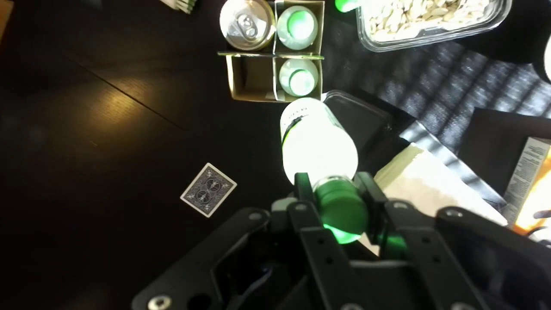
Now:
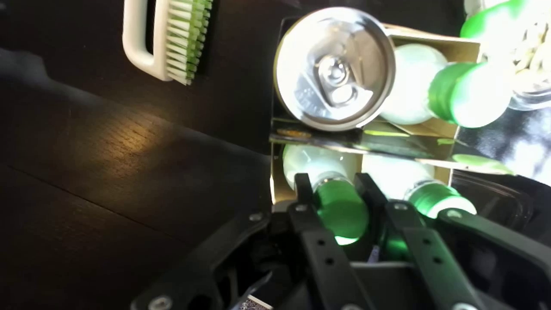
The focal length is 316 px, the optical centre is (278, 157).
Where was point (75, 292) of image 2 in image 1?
[98, 150]
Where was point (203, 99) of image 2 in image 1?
[198, 26]
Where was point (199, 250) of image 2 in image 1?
on the gripper
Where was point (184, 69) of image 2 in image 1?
[187, 3]
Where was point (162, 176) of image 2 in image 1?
[166, 75]
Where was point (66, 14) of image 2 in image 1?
out of view
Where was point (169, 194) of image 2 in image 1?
[170, 88]
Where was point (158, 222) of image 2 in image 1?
[160, 107]
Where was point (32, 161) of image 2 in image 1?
[82, 53]
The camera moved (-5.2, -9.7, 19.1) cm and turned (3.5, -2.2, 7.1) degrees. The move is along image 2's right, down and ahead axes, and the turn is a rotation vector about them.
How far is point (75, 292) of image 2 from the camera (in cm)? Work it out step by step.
Same point in image 1: (98, 150)
Lens distortion: small
With the camera's turn undone = (98, 150) rotated by (-3.5, 2.2, -7.1) degrees = (115, 190)
Shift in y = 190 − 292 = -102 px
Pixels from centre = 190 − 157 = 33 px
Depth = (focal length × move down − pixels from centre × move ahead) ÷ shift = (316 × (-9.7) − 33 × 19.1) ÷ (-102) = (-3065.2 − 630.3) ÷ (-102) = -3695.5 ÷ (-102) = 36.2 cm
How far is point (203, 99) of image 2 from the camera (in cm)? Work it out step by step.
Same point in image 1: (198, 26)
Lens distortion: small
With the camera's turn undone = (198, 26) rotated by (-3.5, 2.2, -7.1) degrees = (199, 59)
Shift in y = 59 − 99 = -40 px
Pixels from centre = 59 − 157 = -98 px
Depth = (focal length × move down − pixels from centre × move ahead) ÷ shift = (316 × (-9.7) − (-98) × 19.1) ÷ (-40) = (-3065.2 − (-1871.8)) ÷ (-40) = -1193.4 ÷ (-40) = 29.8 cm
